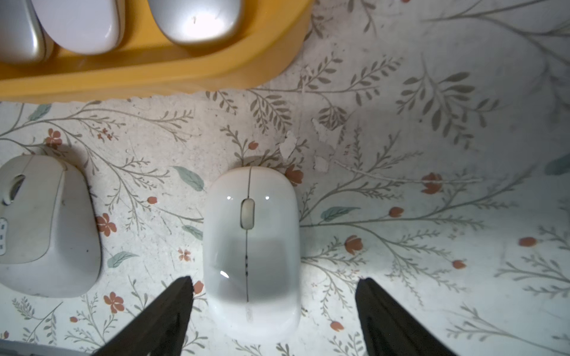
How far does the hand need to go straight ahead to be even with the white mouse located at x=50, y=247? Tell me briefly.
3.4 cm in the pointing direction.
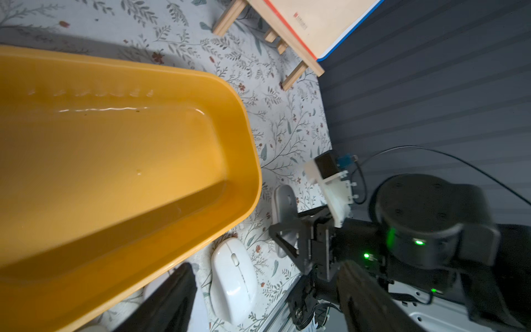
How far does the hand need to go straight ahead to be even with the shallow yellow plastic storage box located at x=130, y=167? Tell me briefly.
10.9 cm in the pointing direction.
